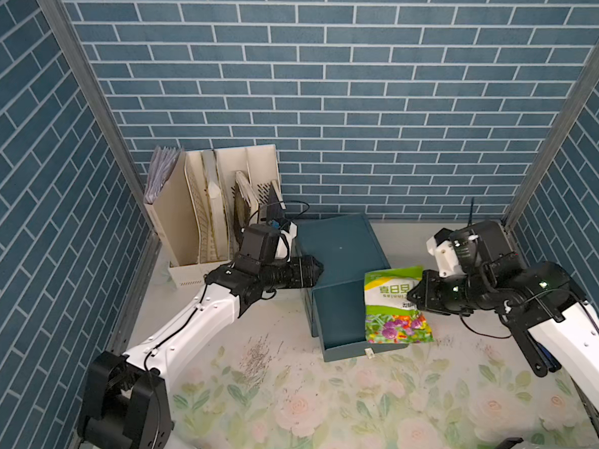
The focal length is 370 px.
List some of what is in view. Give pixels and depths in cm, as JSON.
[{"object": "dark striped notebook", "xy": [266, 192], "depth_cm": 117.5}, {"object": "beige patterned book", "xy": [246, 200], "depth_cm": 98.6}, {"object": "purple folder stack", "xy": [163, 162], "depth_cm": 95.1}]
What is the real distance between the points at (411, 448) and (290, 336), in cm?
37.9
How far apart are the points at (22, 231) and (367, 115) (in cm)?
81.4
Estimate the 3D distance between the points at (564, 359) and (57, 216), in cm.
95.6
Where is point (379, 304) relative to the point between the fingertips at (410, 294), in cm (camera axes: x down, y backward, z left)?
2.0, -0.3, 5.9
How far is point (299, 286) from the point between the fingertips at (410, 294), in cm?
21.6
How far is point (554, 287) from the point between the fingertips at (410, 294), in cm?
28.2
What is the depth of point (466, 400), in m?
0.873
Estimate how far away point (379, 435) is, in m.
0.823
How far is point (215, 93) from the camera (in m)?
0.938
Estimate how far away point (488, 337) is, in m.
0.568
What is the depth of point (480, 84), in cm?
92.2
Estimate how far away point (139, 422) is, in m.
0.426
